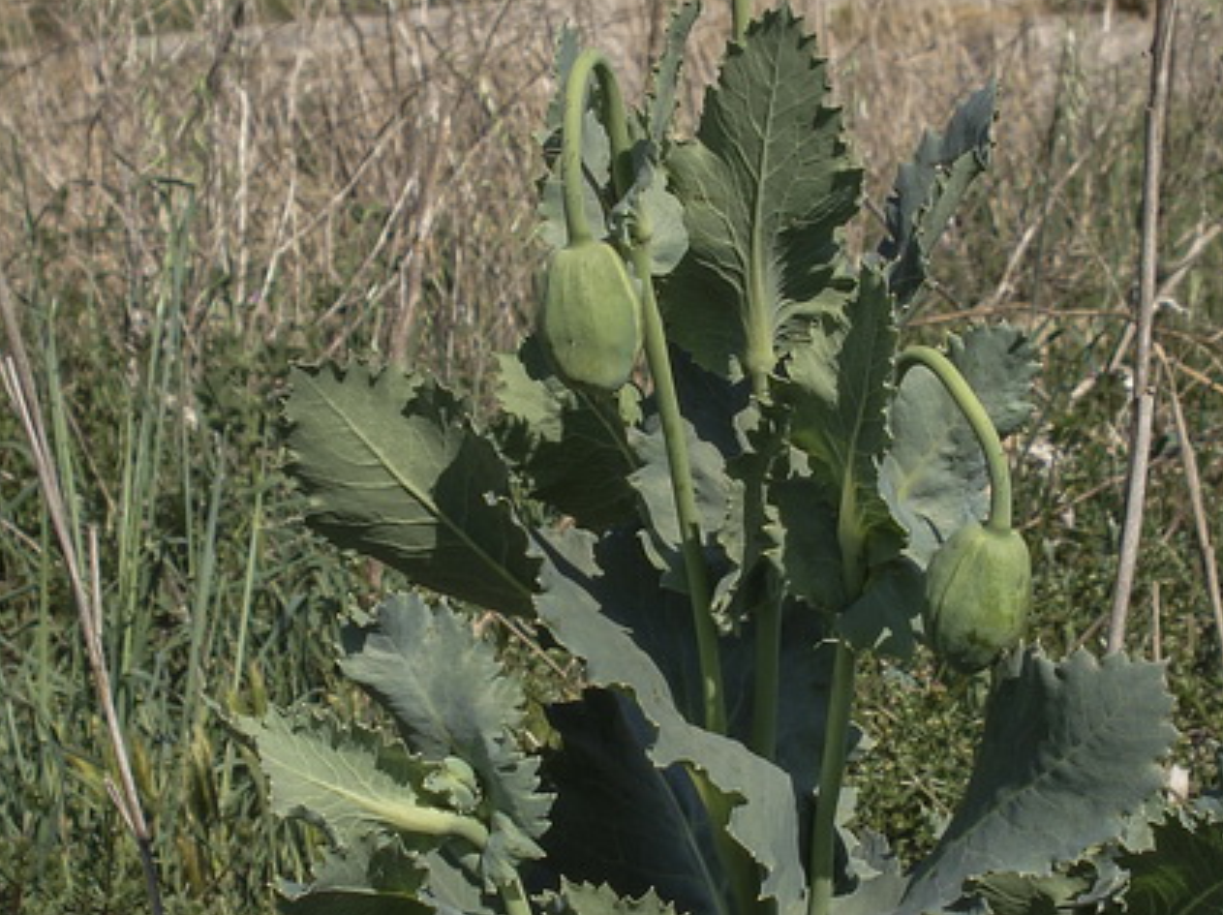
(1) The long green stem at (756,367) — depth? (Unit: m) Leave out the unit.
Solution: 0.722
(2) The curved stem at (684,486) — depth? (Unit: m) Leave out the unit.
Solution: 0.708
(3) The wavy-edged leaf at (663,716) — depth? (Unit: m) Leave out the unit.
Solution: 0.696
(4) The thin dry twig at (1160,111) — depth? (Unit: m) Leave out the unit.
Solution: 0.748
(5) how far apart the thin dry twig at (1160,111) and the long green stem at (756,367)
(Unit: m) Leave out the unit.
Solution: 0.121
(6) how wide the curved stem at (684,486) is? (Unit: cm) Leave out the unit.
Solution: 0.6
